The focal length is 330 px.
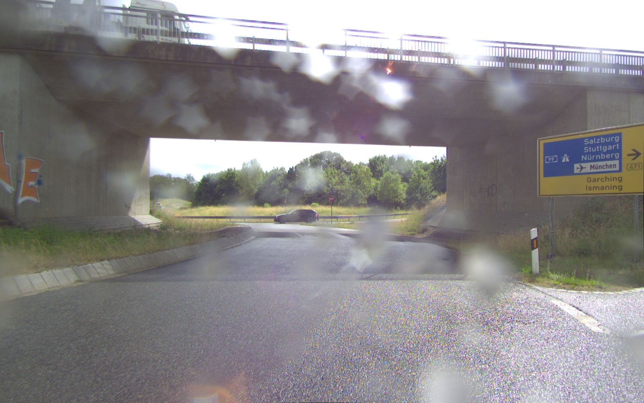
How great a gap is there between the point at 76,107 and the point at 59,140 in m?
1.88

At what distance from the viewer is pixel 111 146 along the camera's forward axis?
658 inches

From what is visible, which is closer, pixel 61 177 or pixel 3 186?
pixel 3 186

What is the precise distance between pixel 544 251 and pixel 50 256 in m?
10.7

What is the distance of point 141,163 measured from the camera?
2051 cm

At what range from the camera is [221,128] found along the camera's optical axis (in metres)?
18.1

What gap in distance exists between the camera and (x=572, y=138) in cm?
974

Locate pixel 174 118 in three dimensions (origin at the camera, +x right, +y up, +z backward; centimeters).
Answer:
(-713, 392, -1571)

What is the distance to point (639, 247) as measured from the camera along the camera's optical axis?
32.7 feet

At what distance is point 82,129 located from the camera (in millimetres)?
14148

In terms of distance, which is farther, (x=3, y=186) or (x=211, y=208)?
(x=211, y=208)

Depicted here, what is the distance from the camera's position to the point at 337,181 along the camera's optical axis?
69747mm

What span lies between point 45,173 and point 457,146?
74.3 feet

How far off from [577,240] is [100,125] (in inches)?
794

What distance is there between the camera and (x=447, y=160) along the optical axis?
24.5 m

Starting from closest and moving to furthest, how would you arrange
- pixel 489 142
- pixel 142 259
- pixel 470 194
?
pixel 142 259 < pixel 489 142 < pixel 470 194

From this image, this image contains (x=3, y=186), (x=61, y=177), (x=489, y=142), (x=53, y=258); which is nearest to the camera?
(x=53, y=258)

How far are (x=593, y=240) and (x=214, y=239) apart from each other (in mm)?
12500

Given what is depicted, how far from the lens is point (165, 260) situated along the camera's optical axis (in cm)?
789

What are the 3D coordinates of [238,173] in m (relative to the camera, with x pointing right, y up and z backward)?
(-20.64, 7.06, -79.27)

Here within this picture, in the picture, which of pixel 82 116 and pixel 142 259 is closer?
pixel 142 259

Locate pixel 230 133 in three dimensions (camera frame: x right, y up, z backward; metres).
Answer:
(-5.53, 3.98, -19.38)

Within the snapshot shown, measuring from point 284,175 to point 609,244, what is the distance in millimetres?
71562
